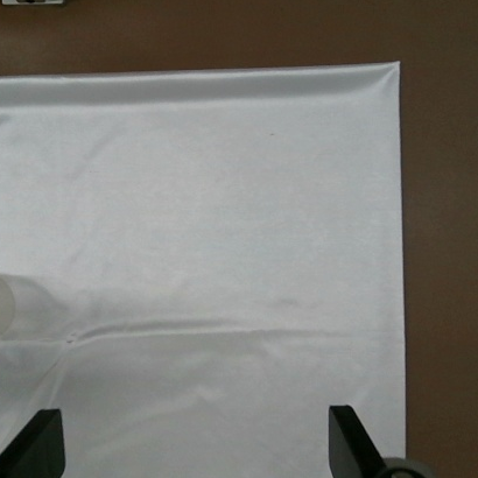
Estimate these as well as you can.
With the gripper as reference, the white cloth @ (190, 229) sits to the left.
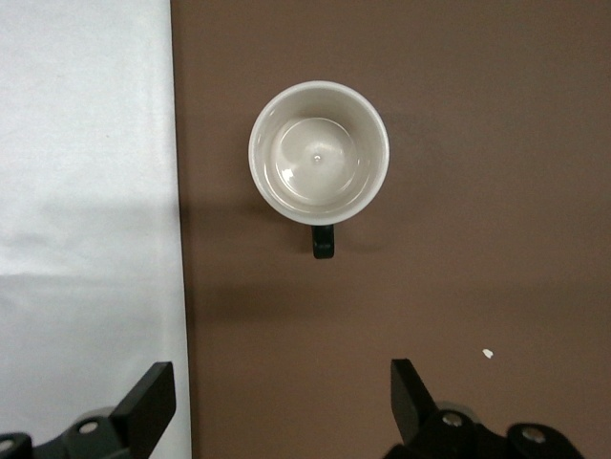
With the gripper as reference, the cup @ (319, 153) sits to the right.
